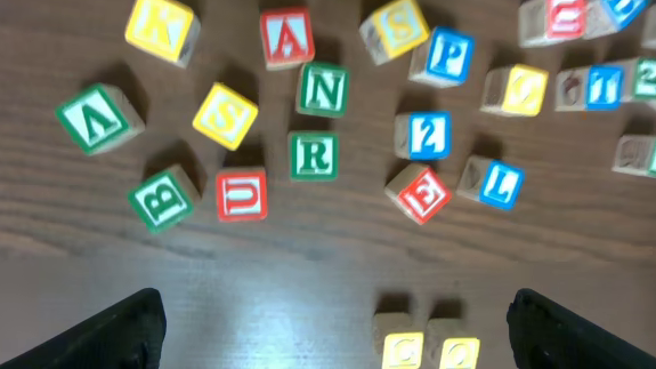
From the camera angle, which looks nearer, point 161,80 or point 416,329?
point 161,80

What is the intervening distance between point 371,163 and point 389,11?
0.341 feet

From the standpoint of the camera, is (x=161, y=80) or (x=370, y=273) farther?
(x=370, y=273)

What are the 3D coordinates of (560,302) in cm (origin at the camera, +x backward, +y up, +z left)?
(-33.0, -10.6, -21.0)

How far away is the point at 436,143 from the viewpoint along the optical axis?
0.822ft

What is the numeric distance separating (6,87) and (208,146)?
12.3 centimetres

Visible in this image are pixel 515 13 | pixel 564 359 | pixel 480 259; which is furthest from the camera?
pixel 480 259

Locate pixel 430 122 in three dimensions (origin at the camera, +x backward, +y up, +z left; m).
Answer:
(-0.248, 0.041, -0.069)

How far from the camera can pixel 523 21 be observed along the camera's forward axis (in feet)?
0.896

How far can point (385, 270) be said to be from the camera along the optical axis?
0.293m

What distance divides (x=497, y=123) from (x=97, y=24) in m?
0.289

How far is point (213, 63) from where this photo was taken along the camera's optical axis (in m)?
0.246

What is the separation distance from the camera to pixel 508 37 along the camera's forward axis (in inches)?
10.98

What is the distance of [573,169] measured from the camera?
0.309 metres

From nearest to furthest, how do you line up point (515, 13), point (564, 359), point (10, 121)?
point (564, 359) → point (10, 121) → point (515, 13)

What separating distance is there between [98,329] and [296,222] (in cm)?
20.2

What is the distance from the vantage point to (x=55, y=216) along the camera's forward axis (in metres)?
0.244

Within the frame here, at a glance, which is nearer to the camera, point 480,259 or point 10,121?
point 10,121

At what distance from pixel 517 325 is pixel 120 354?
0.094 metres

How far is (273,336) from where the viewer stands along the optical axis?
28.6 cm

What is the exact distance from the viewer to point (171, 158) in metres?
0.251

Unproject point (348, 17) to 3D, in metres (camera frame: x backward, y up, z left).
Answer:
(-0.256, 0.116, -0.014)

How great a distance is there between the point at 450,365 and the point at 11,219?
1.056 ft
